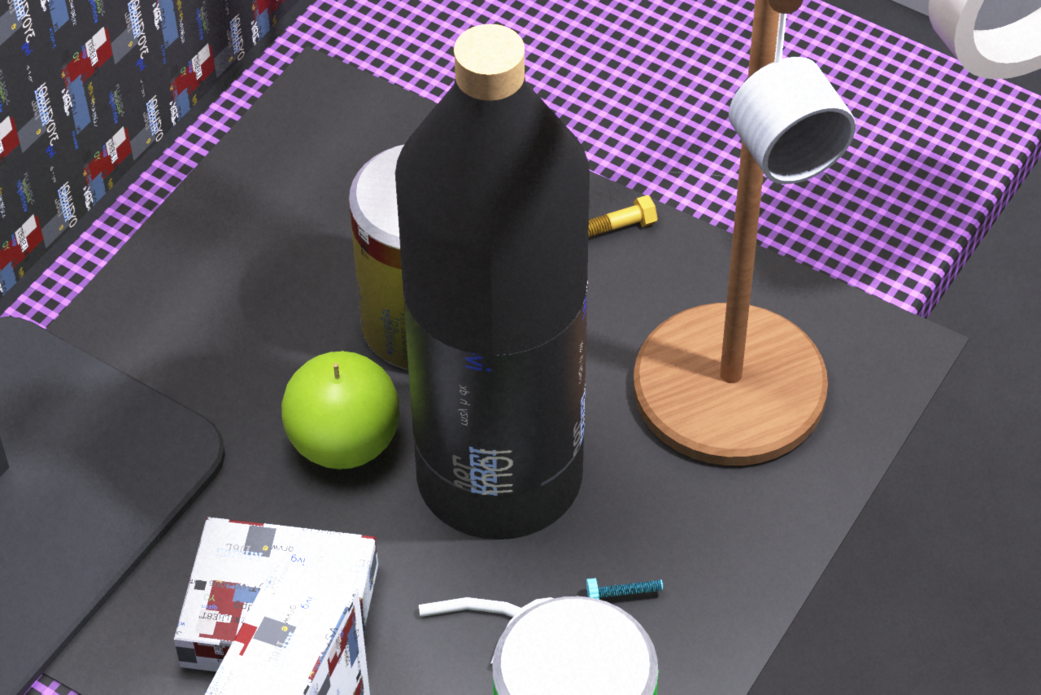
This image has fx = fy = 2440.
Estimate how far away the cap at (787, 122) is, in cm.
93.8
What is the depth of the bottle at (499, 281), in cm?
112.7
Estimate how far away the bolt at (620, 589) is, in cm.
126.9
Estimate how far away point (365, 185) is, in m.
1.263
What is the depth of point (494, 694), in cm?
109.3
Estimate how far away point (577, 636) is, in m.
1.095
